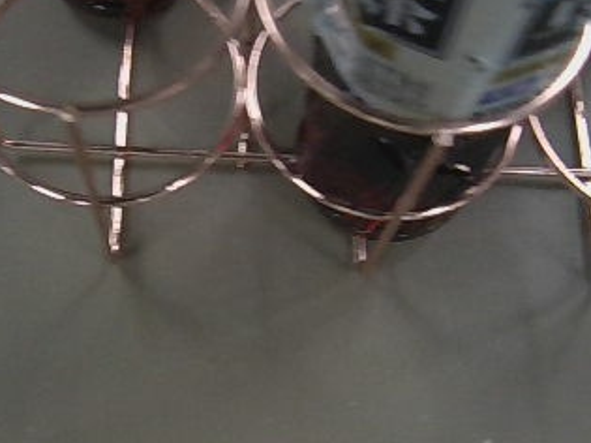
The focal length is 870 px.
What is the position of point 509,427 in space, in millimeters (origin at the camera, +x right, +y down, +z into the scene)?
(74, 71, 306)

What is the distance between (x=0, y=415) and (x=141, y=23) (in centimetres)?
16.2

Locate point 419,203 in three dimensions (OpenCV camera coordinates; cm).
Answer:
(4.0, -0.6, 28.5)

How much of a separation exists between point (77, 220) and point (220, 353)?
0.072 m

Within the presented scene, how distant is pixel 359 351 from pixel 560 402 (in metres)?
0.072

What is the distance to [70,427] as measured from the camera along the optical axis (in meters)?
0.289

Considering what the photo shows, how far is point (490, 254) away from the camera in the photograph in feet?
1.078

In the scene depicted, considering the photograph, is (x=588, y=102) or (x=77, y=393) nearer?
(x=77, y=393)

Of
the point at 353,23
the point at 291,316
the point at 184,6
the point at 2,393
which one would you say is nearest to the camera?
the point at 353,23

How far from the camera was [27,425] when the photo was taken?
11.32 inches

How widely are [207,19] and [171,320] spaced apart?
12.5 cm

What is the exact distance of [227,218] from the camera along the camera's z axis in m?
0.322

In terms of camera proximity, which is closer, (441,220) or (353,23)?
(353,23)

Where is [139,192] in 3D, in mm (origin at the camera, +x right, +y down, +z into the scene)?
(-58, -11, 322)

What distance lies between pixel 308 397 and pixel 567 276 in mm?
107

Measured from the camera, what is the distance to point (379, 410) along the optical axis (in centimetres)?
30.3

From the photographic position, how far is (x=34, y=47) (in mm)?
339

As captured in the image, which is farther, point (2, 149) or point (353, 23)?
point (2, 149)

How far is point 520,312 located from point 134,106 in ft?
0.565

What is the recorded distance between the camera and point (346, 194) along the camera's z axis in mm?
292

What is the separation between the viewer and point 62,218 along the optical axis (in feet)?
1.033

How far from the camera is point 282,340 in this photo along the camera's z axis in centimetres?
30.8

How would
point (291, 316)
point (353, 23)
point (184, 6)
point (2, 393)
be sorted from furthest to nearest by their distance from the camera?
point (184, 6) > point (291, 316) > point (2, 393) > point (353, 23)
